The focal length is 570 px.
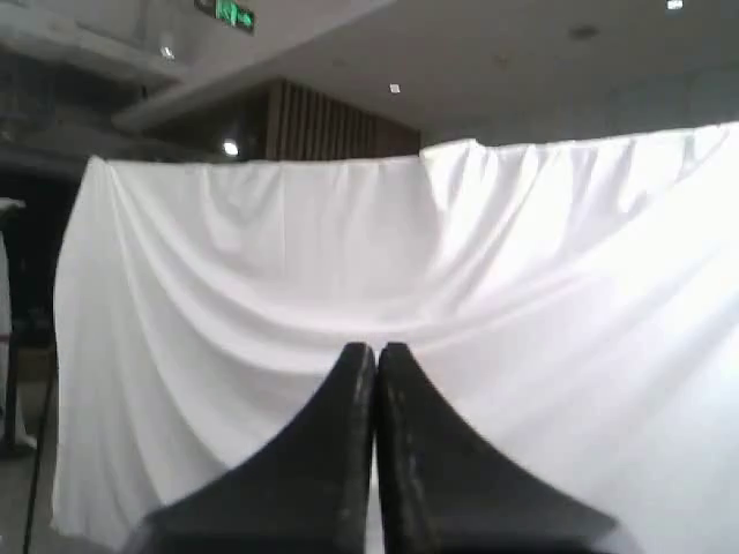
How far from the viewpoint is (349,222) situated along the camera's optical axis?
1.424m

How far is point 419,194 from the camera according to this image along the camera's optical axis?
132.4cm

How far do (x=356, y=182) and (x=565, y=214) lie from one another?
522 mm

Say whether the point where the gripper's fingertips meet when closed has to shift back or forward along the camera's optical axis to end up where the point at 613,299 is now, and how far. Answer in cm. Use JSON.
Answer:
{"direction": "forward", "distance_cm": 96.1}

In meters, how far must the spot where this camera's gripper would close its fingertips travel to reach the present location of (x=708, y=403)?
1.068

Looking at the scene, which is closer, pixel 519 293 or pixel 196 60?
pixel 519 293

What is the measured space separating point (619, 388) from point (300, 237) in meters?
0.829

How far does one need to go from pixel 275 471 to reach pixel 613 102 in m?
3.382

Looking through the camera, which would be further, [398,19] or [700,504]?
[398,19]

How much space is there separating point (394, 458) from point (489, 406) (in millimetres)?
1162

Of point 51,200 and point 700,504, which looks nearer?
point 700,504

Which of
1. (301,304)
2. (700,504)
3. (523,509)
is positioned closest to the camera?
(523,509)

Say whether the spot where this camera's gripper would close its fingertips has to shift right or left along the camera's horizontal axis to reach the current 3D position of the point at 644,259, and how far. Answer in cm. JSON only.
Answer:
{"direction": "right", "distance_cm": 50.9}

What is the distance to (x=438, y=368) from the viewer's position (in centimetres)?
124.3

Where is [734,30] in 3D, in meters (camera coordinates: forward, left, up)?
(2.446, -1.564, 0.953)

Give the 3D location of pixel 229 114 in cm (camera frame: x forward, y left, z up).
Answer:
(361.7, 88.3, 88.0)

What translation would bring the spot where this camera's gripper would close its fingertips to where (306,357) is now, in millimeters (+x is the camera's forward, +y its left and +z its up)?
(1279, 154, -221)

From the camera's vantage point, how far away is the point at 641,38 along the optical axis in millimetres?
2605

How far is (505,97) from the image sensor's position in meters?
3.334

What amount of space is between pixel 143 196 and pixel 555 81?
231.4 centimetres

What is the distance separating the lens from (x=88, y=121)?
3.988 meters

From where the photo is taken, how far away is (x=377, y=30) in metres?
2.719

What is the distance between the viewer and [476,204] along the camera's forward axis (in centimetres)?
124.5

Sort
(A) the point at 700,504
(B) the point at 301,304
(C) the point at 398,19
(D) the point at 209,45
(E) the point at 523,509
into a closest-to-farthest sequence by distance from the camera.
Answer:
(E) the point at 523,509 → (A) the point at 700,504 → (B) the point at 301,304 → (C) the point at 398,19 → (D) the point at 209,45

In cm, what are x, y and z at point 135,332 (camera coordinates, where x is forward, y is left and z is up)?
(163.3, 66.4, -22.7)

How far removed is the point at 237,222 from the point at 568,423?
3.203ft

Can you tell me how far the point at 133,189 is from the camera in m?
1.675
